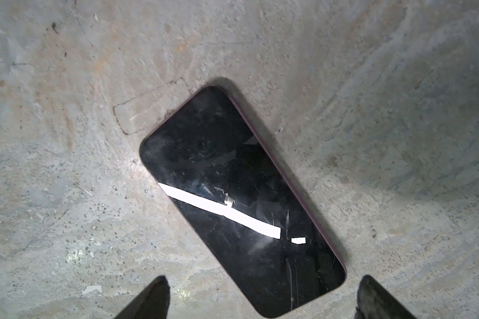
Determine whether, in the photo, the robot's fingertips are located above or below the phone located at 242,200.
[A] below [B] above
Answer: [A]
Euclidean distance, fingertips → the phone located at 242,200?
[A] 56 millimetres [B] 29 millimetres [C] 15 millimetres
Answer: [A]
